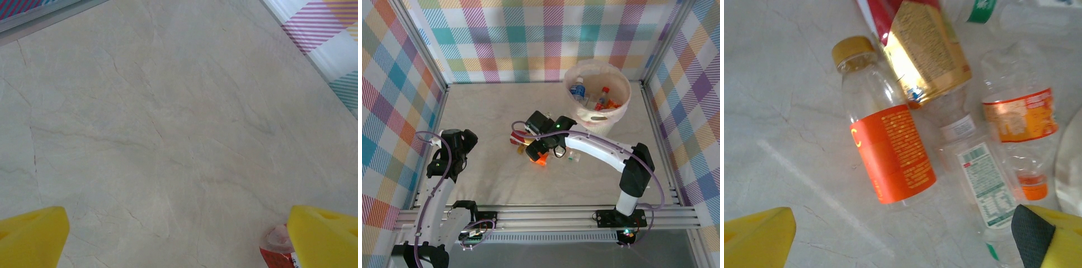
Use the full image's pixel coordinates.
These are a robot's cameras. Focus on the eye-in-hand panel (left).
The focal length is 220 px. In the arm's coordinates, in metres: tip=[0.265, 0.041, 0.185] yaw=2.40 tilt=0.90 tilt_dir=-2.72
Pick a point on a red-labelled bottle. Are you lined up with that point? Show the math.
Red-labelled bottle: pixel (277, 248)
Spot straight below the gripper: (107, 215)
Offset right in the picture ≈ 0.201 m
Offset up in the picture ≈ -0.042 m
Picture right, in the arm's axes = (cos(yaw), sin(yaw)) = (cos(2.40), sin(2.40)) = (-0.737, 0.675)
Picture up, in the arm's axes = (-sin(yaw), cos(yaw)) = (-0.675, -0.737)
Move = offset right × picture right + offset up × picture up = 0.201 × (-0.737, 0.675) + (-0.042) × (-0.675, -0.737) = (-0.120, 0.167) m
Target = tip + move = (0.265, 0.041) + (-0.120, 0.167) = (0.145, 0.208) m
Length of the move = √((-0.120)² + 0.167²) = 0.206 m
Lined up (within 0.02 m)? 0.206 ≥ 0.02, so no
